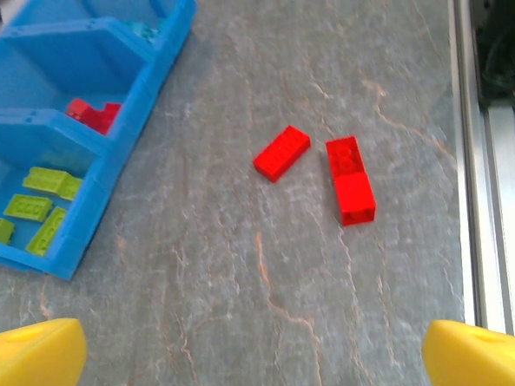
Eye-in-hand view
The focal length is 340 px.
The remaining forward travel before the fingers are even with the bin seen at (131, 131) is 37 centimeters.
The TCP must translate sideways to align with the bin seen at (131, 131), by 16 centimeters to the left.
